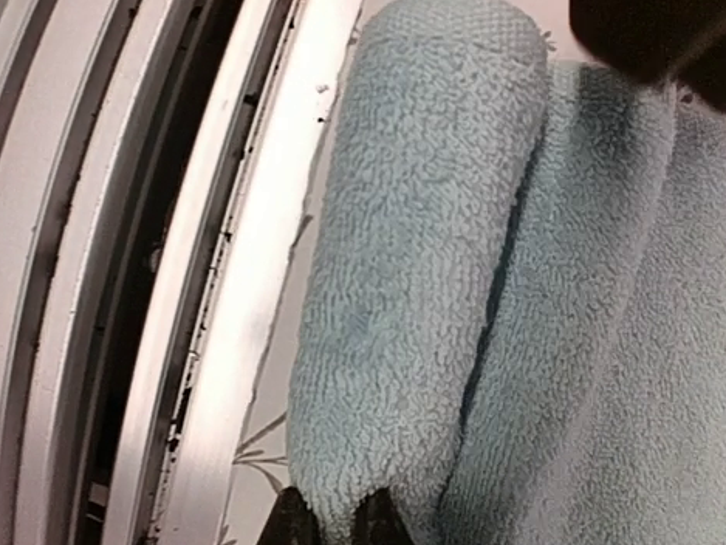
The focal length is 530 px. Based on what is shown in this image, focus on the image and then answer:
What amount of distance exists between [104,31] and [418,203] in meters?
0.101

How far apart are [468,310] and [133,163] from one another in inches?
3.62

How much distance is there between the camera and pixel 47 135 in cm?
12.0

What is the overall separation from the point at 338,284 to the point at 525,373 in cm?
4.5

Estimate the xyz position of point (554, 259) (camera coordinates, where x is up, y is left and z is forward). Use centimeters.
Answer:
(0.2, -4.1, 10.7)

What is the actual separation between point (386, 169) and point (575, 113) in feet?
0.175

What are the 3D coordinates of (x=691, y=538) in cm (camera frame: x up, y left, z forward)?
(-7.4, -9.2, 11.5)

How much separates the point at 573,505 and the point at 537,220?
0.219ft

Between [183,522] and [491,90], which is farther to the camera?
[183,522]

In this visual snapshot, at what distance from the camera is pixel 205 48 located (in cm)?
13.0

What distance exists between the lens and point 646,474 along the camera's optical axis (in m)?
0.114

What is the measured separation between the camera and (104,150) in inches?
4.71

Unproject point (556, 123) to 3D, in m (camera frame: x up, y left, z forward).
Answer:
(0.032, -0.043, 0.108)

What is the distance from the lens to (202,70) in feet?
0.428

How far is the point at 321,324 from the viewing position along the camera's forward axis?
93mm

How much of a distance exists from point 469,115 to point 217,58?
79 mm

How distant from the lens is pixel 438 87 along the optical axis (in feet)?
0.277

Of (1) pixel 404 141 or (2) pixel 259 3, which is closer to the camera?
(1) pixel 404 141

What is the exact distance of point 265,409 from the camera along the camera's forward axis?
0.119 m

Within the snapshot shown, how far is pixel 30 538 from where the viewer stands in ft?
0.388
